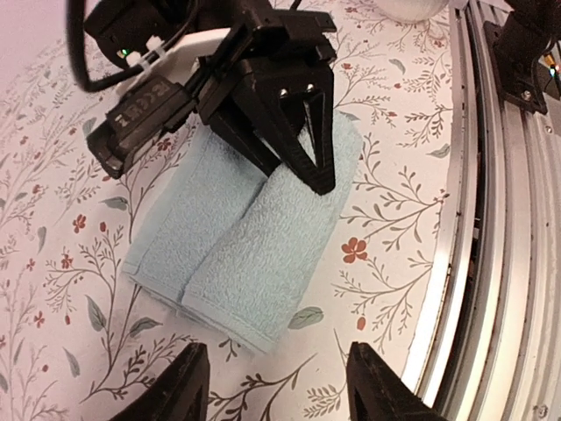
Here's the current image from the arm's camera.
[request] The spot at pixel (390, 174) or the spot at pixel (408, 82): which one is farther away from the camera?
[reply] spot at pixel (408, 82)
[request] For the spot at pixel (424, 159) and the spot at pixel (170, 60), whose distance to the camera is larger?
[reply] spot at pixel (424, 159)
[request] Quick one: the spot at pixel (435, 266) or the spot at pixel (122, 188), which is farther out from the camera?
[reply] spot at pixel (122, 188)
